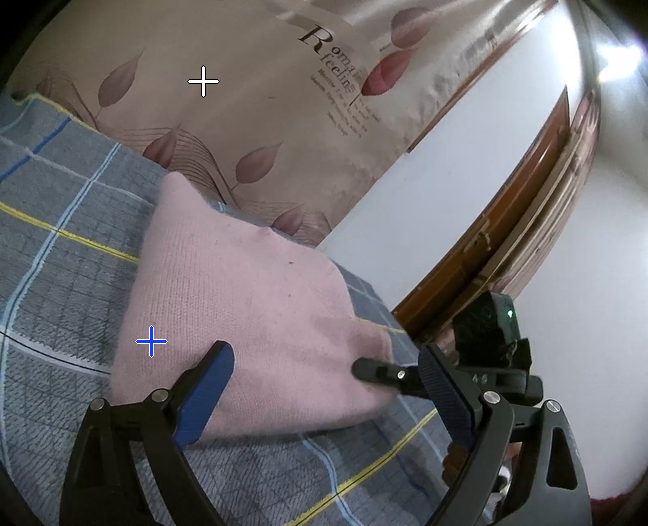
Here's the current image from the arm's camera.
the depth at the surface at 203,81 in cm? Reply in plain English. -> I'd estimate 24.8 centimetres.
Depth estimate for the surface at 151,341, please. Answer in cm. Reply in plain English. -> It's 9.6 centimetres away.
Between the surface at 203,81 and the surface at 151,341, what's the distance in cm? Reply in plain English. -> Best guess: 35.7 centimetres.
